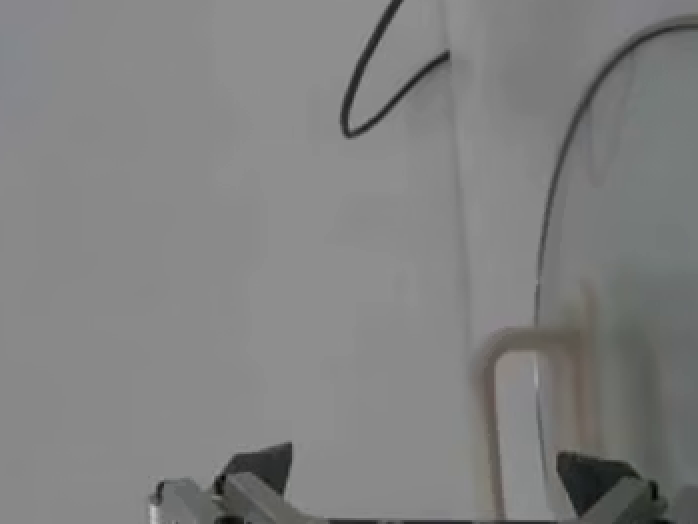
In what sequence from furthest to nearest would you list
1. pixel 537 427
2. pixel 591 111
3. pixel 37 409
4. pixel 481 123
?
pixel 37 409, pixel 481 123, pixel 537 427, pixel 591 111

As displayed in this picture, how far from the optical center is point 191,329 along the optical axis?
0.61 meters

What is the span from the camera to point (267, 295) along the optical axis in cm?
61.7

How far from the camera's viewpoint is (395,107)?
64.0cm

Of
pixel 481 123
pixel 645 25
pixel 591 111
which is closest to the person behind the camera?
pixel 645 25

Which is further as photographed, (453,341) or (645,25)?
(453,341)

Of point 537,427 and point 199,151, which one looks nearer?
point 537,427

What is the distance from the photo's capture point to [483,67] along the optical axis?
505 mm

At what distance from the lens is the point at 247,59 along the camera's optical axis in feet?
2.09

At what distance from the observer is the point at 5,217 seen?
0.61 m

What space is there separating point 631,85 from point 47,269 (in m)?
0.53

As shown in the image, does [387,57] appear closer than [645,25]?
No

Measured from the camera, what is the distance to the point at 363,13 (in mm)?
650

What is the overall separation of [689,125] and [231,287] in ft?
1.52

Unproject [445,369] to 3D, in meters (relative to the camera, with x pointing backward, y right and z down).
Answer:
(-0.609, 0.091, 0.100)

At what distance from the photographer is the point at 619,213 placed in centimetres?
26.8

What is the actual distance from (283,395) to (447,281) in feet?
0.61

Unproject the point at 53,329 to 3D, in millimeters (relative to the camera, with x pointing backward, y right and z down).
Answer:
(-608, -266, 61)

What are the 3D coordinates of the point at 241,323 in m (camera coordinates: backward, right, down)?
(-0.613, -0.099, 0.057)

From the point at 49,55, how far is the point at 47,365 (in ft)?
0.92

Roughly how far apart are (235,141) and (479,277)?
0.26 m

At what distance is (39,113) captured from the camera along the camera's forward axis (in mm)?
619

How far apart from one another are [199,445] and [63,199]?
0.832ft
